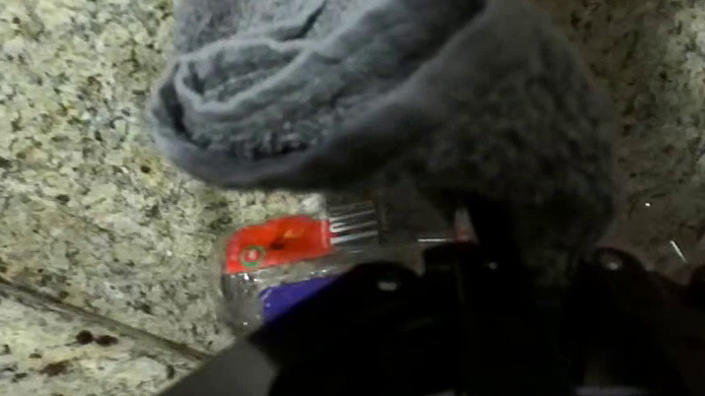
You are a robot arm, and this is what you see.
- How much is the distance from point [689, 144] to the red-labelled bottle at pixel [280, 247]?
- About 27.4 cm.
- How far would I have to move to get from point [124, 60] to point [247, 322] in a straight line?
- About 18.3 cm.
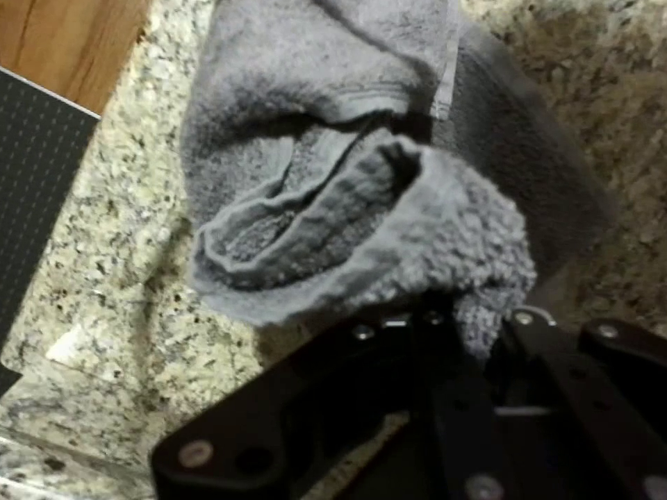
- How much is the distance from point [651, 467] to the counter at pixel [87, 292]?
- About 35.7 cm.
- How far would I have to move to get from point [468, 112] to point [71, 460] in a straight line?
- About 31.2 cm.
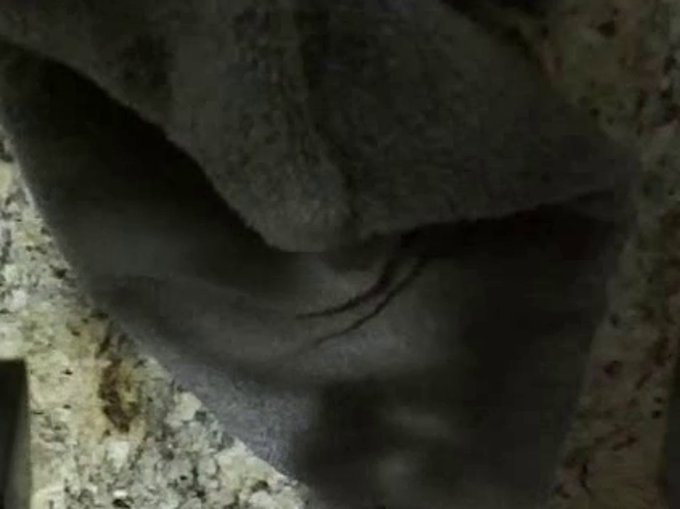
- How much is the distance from point [198, 34] to point [208, 267]?
- About 12.7 cm.
- How far would I have to move to get from point [341, 63] to point [251, 21] in a straight line?
- About 3.7 cm.
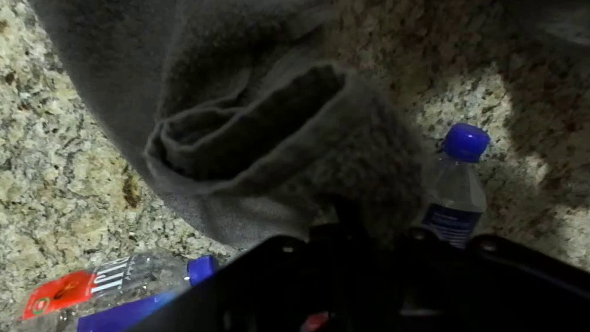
- How much is the distance from the granite countertop at pixel [55, 159] to point [567, 194]?
- About 48.8 cm.
- How far would I have to move to get from point [21, 312] to point [464, 8] in a straight line?
- About 49.3 cm.
